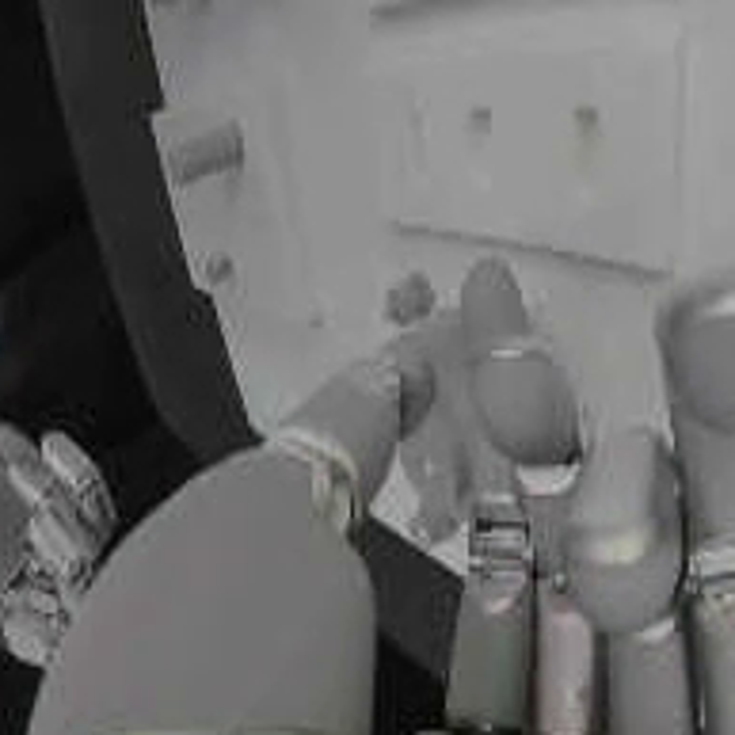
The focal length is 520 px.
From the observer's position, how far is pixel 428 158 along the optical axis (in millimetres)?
176

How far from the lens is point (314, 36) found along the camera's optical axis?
0.204 meters

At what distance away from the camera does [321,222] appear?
247 mm

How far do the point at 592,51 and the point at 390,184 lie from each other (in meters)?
0.091

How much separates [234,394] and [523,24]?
1.242 feet

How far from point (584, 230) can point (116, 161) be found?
0.499 m

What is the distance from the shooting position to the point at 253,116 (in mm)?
243

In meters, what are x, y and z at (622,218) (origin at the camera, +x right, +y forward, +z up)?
(0.069, 0.130, 0.034)

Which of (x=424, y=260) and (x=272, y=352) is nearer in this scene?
(x=424, y=260)

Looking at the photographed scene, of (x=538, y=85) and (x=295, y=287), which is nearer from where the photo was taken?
(x=538, y=85)

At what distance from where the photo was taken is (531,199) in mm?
150

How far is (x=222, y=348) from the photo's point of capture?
44.3 cm

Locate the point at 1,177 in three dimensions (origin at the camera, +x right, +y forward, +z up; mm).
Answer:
(-550, 668, 238)

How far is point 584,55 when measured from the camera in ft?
0.397

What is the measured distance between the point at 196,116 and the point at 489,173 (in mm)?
203

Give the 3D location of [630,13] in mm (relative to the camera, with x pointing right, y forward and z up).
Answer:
(65, 113, 76)

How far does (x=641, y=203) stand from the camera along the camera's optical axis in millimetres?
124

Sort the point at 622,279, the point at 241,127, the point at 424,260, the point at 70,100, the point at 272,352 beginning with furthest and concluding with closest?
the point at 70,100, the point at 272,352, the point at 241,127, the point at 424,260, the point at 622,279

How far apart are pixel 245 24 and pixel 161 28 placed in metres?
0.112

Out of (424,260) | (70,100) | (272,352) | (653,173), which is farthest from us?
(70,100)

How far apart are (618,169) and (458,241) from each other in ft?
0.232

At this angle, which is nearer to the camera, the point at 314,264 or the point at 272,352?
the point at 314,264

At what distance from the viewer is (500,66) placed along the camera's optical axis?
0.464ft
